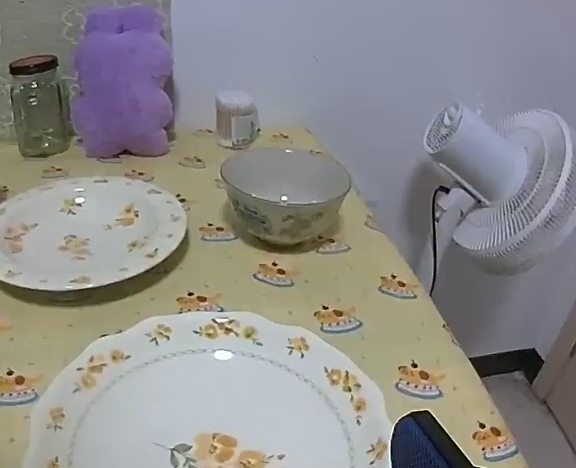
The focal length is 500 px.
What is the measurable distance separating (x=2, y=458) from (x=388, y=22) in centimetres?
79.1

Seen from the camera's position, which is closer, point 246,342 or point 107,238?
point 246,342

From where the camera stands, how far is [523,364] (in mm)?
1371

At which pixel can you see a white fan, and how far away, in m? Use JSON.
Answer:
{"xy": [510, 189], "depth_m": 0.719}

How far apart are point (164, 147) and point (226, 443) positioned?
47.2 cm

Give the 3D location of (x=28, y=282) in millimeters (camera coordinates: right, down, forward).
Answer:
(-204, 37, 352)

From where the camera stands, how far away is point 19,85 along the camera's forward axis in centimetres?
58.4

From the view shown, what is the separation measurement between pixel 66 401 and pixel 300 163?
0.346 metres

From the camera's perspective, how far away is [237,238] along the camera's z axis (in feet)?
1.633

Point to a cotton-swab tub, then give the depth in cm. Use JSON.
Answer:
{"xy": [237, 119], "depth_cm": 68.5}

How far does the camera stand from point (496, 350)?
4.282 feet

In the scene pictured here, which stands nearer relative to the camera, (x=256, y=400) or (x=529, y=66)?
(x=256, y=400)

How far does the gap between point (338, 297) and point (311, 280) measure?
32mm

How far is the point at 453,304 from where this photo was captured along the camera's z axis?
3.822ft

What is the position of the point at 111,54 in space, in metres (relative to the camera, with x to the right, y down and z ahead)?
(-0.226, -0.246, 0.606)

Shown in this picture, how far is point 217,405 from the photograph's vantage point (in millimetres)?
306

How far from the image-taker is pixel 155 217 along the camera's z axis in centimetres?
47.1

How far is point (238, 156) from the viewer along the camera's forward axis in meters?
0.503

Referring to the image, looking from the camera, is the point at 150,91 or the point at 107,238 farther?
the point at 150,91
